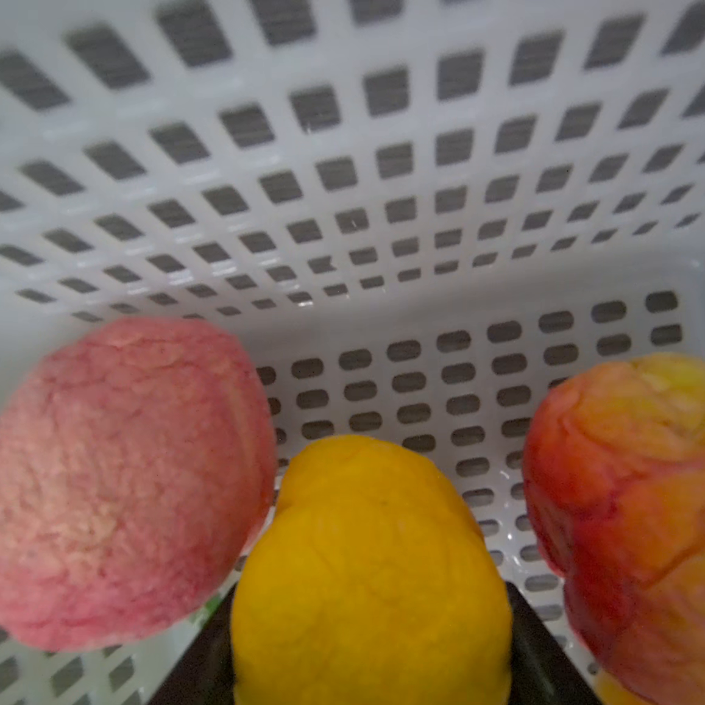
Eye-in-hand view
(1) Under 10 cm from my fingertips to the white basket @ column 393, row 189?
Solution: Yes
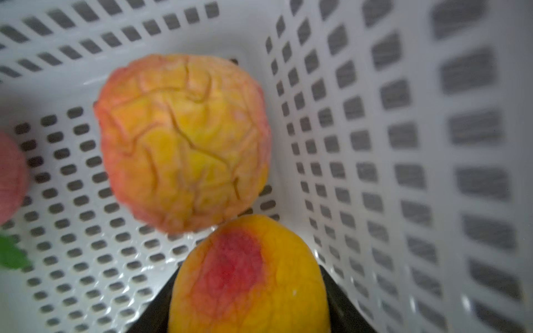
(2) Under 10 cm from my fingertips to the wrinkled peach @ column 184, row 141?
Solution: Yes
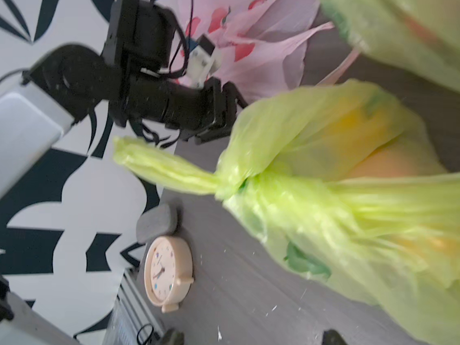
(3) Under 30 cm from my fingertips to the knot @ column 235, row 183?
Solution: Yes
